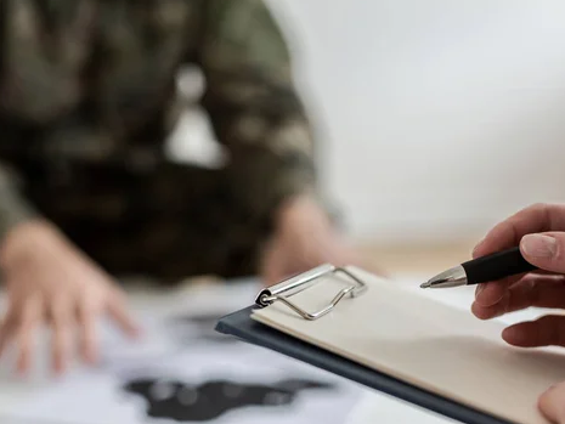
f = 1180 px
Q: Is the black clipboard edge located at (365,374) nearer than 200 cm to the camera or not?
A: yep
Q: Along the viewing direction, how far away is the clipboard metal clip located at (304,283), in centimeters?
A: 72.0
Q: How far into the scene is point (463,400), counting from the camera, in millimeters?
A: 626
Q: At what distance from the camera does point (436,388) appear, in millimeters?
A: 631
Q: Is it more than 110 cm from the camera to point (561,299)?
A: nope
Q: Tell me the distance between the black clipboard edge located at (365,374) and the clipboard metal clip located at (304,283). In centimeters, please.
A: 9.6
